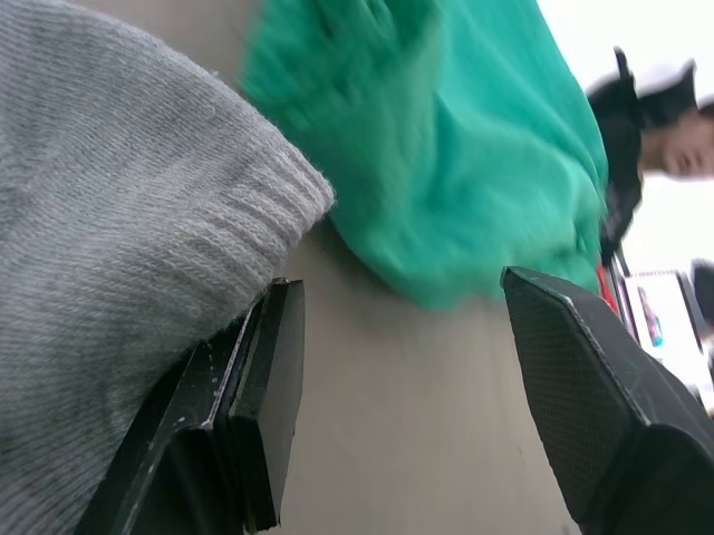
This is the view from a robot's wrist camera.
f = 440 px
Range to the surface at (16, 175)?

6.9 cm

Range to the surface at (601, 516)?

6.3 cm

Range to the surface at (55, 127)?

7.3 cm

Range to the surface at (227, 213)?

7.1 cm

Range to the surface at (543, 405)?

8.0 cm

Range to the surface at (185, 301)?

6.3 cm

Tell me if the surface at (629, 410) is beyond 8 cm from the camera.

no

